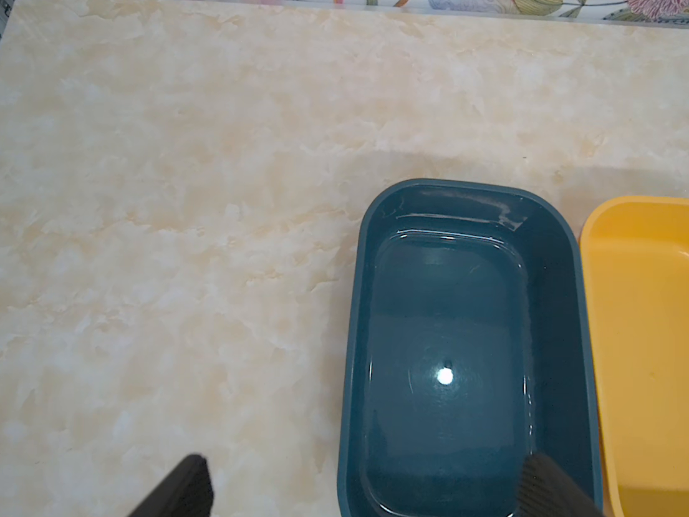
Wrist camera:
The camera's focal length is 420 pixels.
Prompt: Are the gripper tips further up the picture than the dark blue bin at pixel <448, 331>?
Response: no

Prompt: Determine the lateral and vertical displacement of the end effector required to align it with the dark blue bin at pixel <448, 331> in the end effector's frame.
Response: 0.066 m to the right; 0.130 m down

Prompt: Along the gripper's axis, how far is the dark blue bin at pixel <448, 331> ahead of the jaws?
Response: 0.217 m

